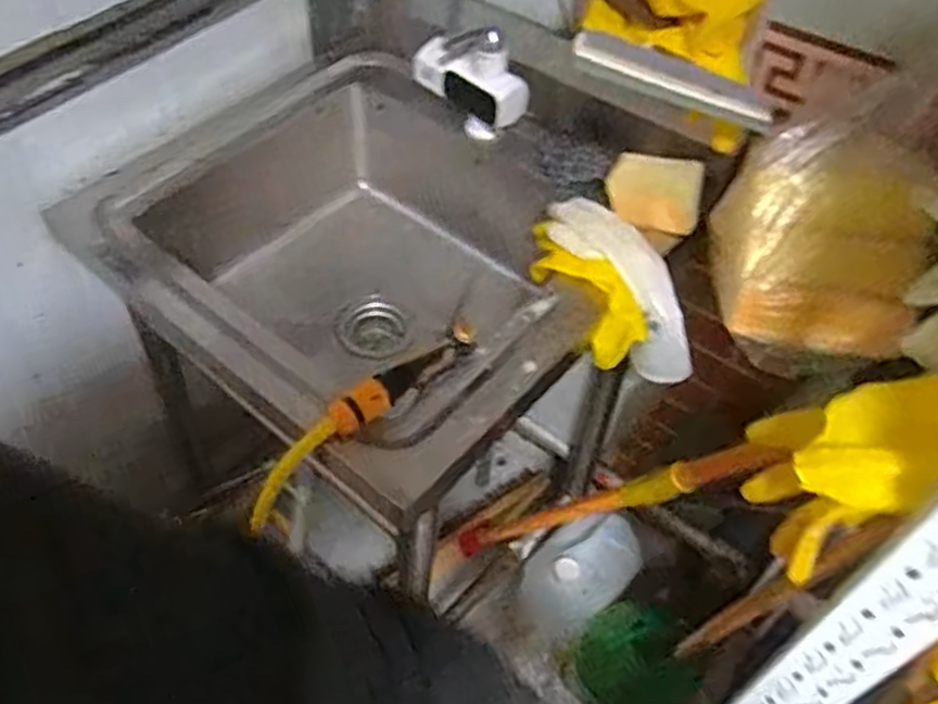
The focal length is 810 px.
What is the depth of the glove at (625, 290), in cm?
92.8
